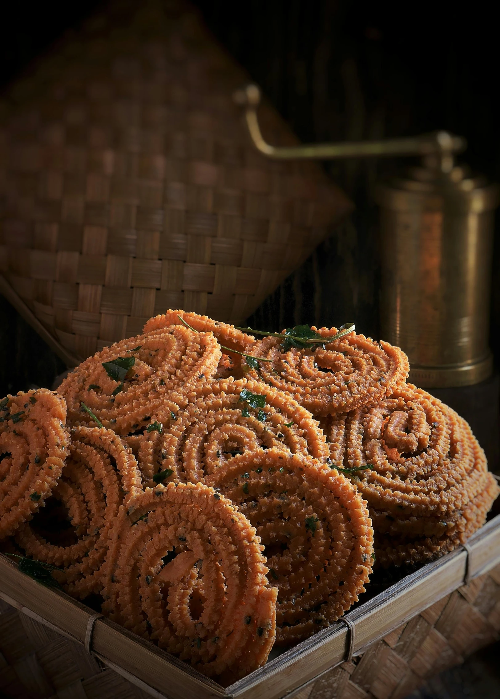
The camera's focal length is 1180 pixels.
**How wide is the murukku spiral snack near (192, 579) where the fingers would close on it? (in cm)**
8.3 centimeters

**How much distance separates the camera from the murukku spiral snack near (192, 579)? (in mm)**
475 millimeters

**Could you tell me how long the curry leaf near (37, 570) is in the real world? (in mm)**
27 millimeters

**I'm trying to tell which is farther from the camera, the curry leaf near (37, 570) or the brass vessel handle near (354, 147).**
the brass vessel handle

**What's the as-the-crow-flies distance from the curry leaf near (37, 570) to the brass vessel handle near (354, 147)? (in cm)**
32.9 centimeters

